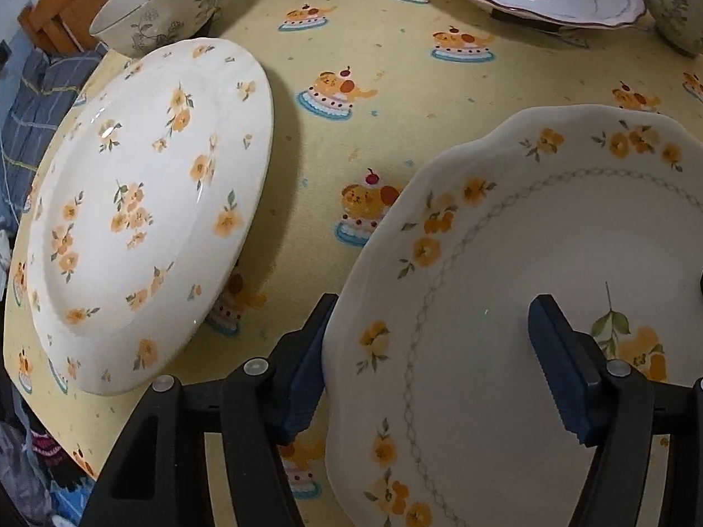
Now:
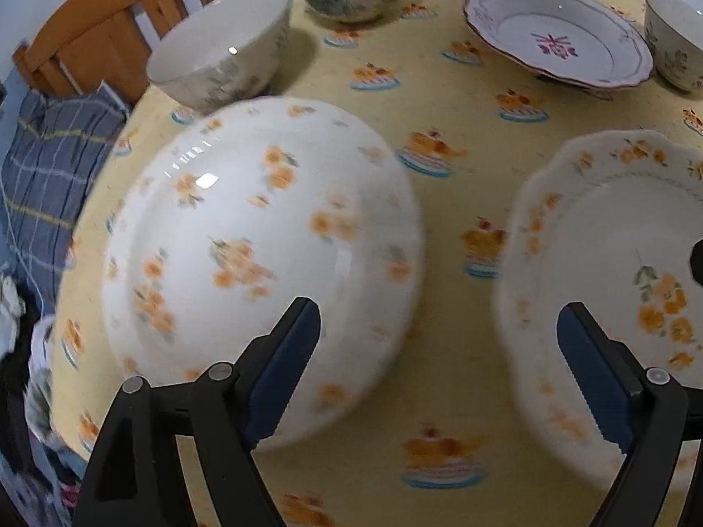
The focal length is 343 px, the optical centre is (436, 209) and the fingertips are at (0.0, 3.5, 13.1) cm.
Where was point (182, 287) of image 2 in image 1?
[86, 229]
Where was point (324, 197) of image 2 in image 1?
[206, 139]
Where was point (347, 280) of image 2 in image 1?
[195, 228]
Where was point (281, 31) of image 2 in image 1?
out of view
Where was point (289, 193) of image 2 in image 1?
[182, 136]
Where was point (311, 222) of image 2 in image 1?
[193, 166]
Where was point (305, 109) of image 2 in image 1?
[207, 49]
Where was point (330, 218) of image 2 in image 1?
[206, 161]
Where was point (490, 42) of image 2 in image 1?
out of view
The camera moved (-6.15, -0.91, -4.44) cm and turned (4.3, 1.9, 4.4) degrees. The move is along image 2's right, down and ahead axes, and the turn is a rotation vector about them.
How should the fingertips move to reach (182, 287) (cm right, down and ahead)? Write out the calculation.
Match in image 1: (86, 229)
Lens distortion: too large to triangulate
Estimated depth ~ 16.1 cm
Right of the camera ~ -15.4 cm
Down from the camera ~ 4.7 cm
From the fingertips = (right, down, depth) - fingertips = (-15.4, 4.7, 16.1) - (0.0, 3.5, 13.1) = (-15.4, 1.2, 3.0) cm
Would the fingertips close on that exact spot? no
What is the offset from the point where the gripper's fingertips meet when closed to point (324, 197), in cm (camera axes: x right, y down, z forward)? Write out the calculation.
Match in image 1: (206, 139)
Lens distortion: too large to triangulate
Estimated depth ~ 18.8 cm
Right of the camera ~ -6.4 cm
Down from the camera ~ -0.7 cm
From the fingertips = (right, down, depth) - fingertips = (-6.4, -0.7, 18.8) - (0.0, 3.5, 13.1) = (-6.4, -4.2, 5.7) cm
Would the fingertips close on that exact spot? no
